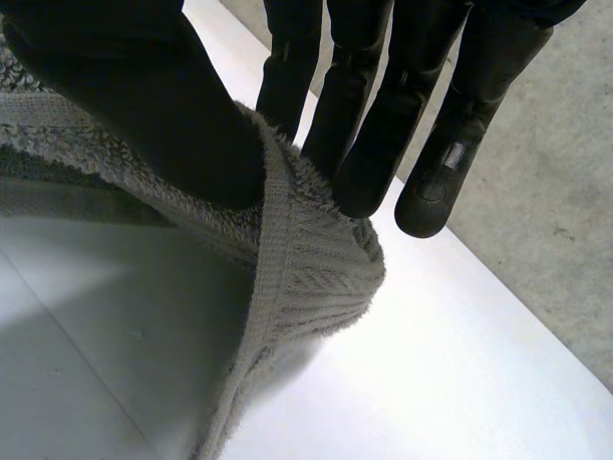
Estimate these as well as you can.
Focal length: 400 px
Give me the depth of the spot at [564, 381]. approximately 20 in
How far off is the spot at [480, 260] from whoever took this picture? approximately 23 in
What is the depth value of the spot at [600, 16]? approximately 19 in
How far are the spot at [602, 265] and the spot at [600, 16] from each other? approximately 12 in
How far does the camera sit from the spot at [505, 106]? approximately 21 in
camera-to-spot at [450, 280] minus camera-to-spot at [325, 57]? approximately -5 in
